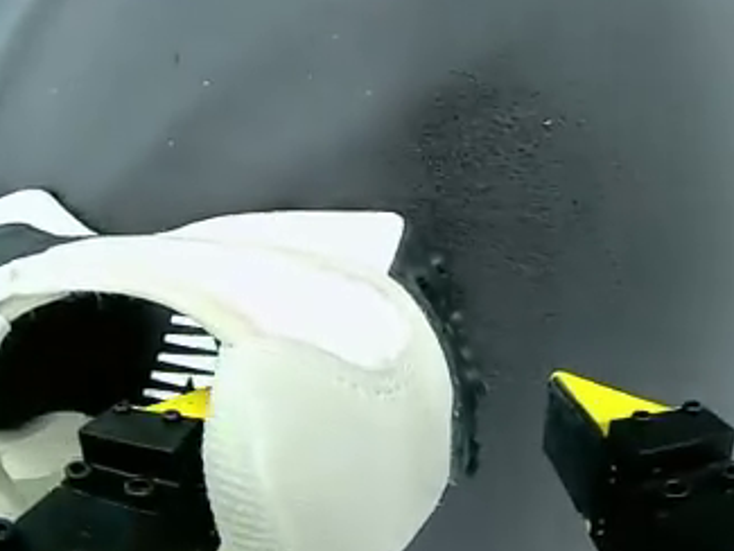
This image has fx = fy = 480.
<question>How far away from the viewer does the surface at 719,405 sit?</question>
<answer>Around 152 mm</answer>
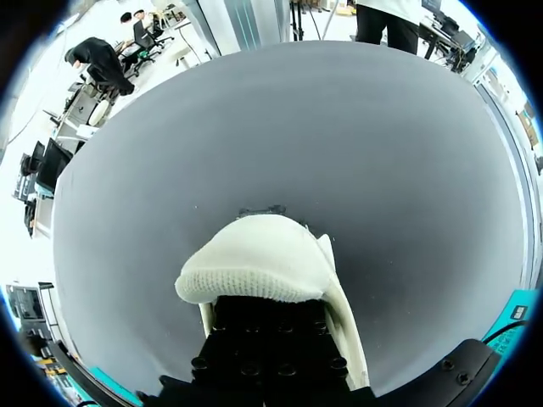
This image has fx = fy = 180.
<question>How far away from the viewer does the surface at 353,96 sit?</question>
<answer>Around 184 mm</answer>
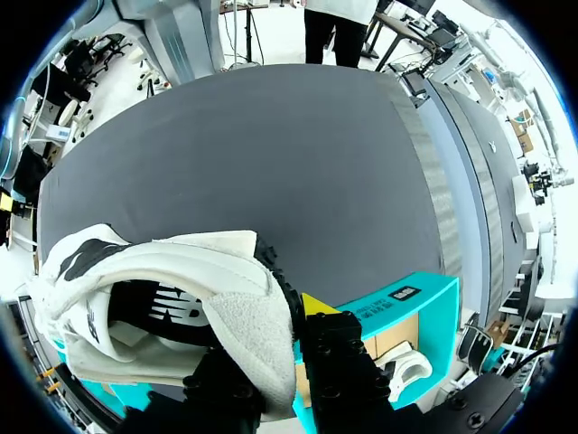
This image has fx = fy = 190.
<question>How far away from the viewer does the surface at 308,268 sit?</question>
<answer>Around 363 mm</answer>
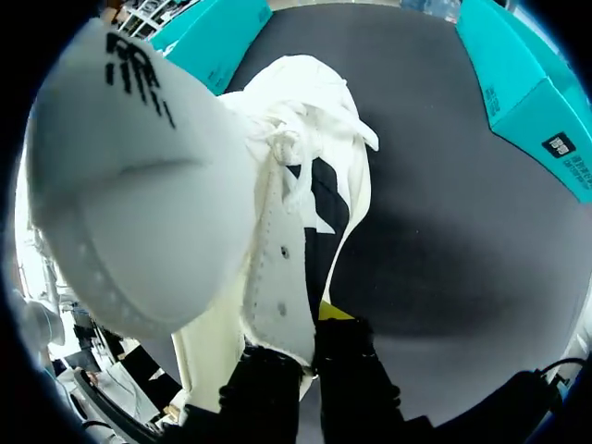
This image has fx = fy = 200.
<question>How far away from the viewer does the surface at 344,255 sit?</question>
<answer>Around 201 mm</answer>
